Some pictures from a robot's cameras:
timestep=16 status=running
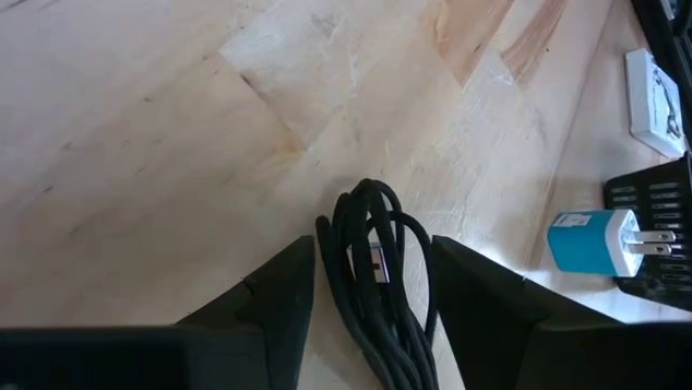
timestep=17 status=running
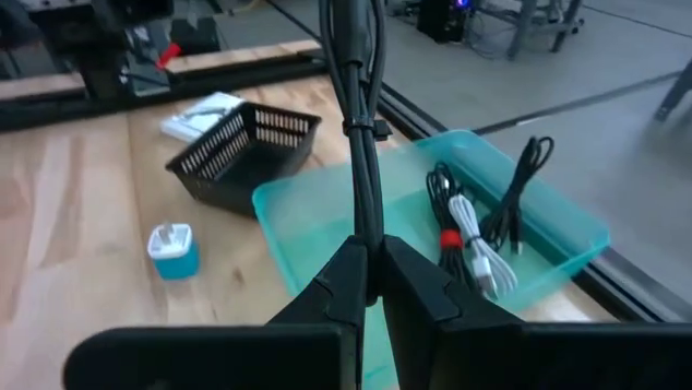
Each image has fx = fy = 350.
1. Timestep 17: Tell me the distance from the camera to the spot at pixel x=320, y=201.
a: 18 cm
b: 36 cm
b
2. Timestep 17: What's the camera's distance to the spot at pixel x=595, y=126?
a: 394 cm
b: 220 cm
b
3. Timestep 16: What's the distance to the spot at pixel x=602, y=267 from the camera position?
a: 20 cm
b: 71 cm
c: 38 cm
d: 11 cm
a
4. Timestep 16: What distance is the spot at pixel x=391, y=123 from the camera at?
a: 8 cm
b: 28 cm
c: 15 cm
c
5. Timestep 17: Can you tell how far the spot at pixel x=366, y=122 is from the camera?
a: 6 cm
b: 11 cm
b
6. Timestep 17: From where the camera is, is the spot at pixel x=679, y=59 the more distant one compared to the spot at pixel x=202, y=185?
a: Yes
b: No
a
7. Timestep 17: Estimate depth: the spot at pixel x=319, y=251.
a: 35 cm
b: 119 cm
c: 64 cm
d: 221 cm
a
